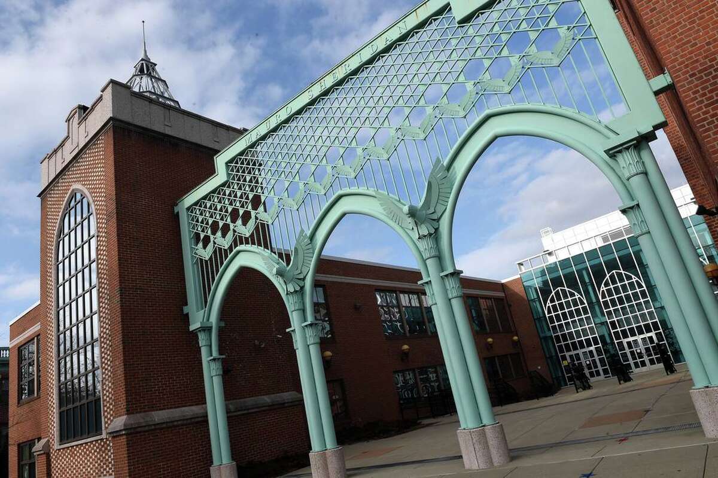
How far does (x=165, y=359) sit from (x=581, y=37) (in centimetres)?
1100

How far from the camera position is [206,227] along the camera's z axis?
537 inches

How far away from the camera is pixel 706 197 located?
33.8 ft

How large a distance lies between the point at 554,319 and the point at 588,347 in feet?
8.76

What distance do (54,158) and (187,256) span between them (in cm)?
685

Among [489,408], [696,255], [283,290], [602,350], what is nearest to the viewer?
[696,255]

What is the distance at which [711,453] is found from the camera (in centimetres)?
523

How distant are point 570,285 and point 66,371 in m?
28.7

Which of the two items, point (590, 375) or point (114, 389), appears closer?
point (114, 389)

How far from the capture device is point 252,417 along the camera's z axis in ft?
43.5

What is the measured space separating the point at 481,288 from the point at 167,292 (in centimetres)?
2276

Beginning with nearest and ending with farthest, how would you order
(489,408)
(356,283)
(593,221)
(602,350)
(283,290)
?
1. (489,408)
2. (283,290)
3. (356,283)
4. (602,350)
5. (593,221)

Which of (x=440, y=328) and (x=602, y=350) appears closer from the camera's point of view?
(x=440, y=328)

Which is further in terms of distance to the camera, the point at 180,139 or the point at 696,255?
the point at 180,139

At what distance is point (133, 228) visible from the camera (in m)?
13.2

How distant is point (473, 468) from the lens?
24.6 feet

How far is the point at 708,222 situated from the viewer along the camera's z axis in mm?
9828

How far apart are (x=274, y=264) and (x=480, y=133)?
516 cm

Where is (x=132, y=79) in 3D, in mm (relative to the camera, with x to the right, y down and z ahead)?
(-8931, -6300, 20422)

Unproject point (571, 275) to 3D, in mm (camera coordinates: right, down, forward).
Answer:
(13568, 2328, 33031)

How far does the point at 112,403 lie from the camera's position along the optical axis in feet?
38.8

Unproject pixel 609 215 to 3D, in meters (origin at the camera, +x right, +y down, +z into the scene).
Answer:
(21.87, -2.09, 45.22)

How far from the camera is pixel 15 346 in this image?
21203 millimetres
